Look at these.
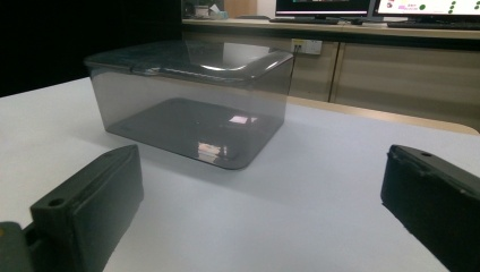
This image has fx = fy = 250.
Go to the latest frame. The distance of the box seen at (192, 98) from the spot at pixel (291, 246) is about 16 centimetres.
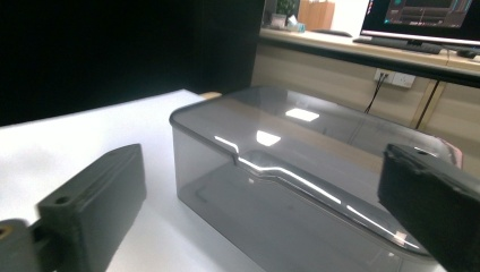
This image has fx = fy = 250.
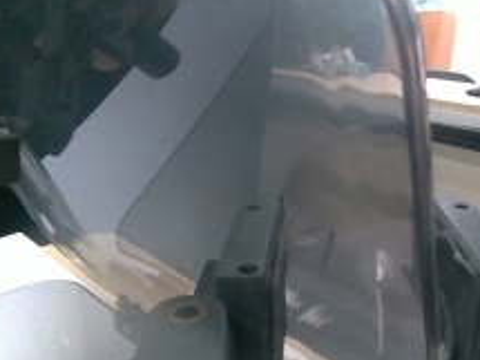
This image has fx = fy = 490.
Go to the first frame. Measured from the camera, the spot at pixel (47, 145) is 31 centimetres away.
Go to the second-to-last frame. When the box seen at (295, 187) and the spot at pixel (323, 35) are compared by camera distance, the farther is the spot at pixel (323, 35).
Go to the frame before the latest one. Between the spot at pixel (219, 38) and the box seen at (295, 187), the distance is 141 centimetres.
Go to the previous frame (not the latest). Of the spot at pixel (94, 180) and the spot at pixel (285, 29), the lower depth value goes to the spot at pixel (94, 180).
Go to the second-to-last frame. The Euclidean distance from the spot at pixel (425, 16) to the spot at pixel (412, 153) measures 172 centimetres.
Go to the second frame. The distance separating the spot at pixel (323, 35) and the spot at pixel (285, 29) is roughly 32 centimetres.
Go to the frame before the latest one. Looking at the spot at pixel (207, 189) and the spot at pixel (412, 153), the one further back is the spot at pixel (207, 189).
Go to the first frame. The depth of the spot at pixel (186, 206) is 22 centimetres.
